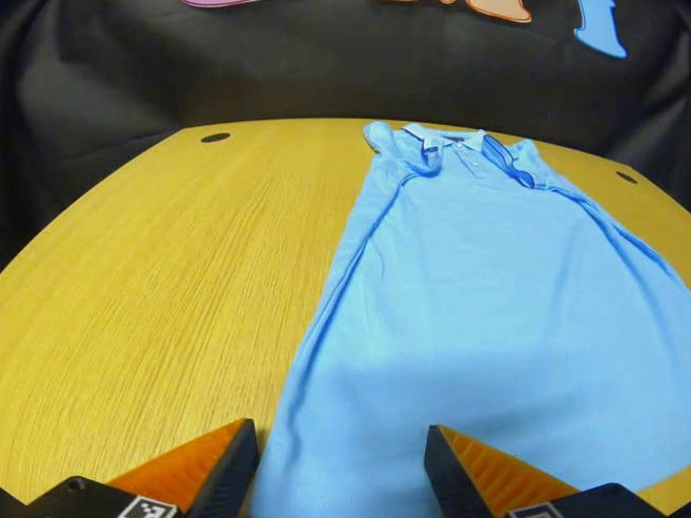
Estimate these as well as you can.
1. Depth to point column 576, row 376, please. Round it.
16 cm.
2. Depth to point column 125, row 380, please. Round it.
15 cm.
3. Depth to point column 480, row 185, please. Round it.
36 cm.
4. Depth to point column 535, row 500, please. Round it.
6 cm.
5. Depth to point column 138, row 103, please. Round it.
55 cm.
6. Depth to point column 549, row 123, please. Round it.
60 cm.
